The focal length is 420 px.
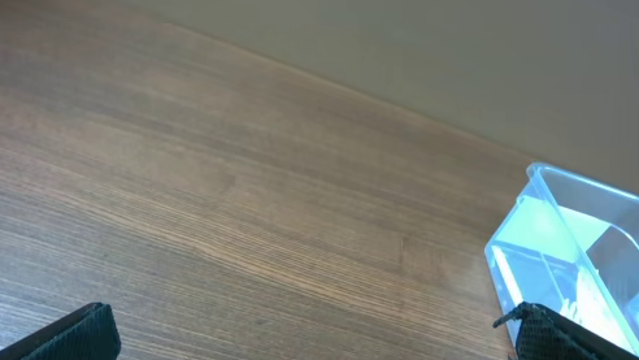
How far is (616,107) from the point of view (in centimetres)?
57.2

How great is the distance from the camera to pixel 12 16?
1.565ft

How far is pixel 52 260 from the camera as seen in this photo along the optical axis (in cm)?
26.4

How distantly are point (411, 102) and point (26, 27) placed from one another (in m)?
0.493

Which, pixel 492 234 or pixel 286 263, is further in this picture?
pixel 492 234

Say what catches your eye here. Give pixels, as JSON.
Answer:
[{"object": "fork container", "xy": [552, 194]}]

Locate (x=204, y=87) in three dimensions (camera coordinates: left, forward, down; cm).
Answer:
(13.4, 48.9, -10.7)

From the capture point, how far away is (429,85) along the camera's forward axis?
60.1 cm

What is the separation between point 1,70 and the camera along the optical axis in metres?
0.394

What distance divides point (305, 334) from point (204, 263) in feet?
0.284

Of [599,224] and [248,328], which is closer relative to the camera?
[248,328]

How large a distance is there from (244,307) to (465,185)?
328mm

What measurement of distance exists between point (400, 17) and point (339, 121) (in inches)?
6.39

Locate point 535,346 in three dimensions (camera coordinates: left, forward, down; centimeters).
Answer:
(-4.5, 8.8, 3.5)

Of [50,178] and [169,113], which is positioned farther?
[169,113]

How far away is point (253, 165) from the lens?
15.93 inches

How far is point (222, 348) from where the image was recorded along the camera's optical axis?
25.6 cm

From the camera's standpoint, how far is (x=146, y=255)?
0.289 meters
